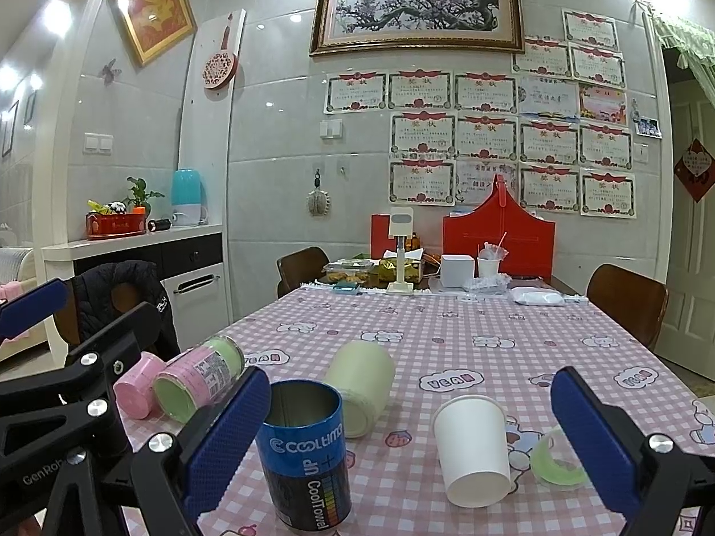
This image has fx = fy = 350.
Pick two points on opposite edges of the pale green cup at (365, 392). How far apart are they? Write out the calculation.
Actual span ≈ 7.5 cm
Edge pixels: (325, 373), (387, 403)
Span in the image = √((387 − 325)² + (403 − 373)²) = 69 px
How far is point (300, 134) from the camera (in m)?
1.464
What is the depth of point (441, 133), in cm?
138.7
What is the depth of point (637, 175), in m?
1.292
